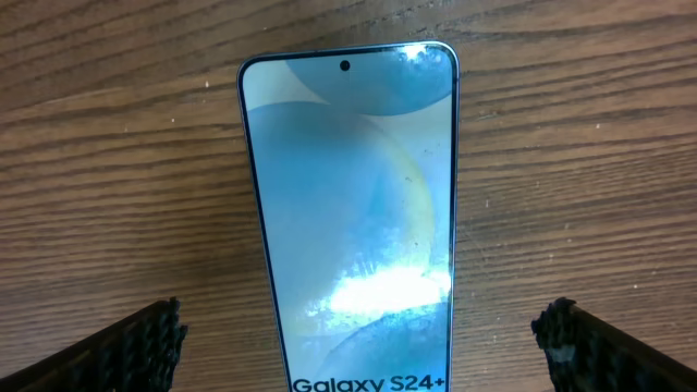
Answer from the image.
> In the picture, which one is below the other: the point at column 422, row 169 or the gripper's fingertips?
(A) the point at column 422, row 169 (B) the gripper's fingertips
B
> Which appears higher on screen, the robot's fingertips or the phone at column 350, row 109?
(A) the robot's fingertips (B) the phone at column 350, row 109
B
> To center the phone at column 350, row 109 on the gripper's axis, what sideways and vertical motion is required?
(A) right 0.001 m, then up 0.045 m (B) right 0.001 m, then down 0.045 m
A
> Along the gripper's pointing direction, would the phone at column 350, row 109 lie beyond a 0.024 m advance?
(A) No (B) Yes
B
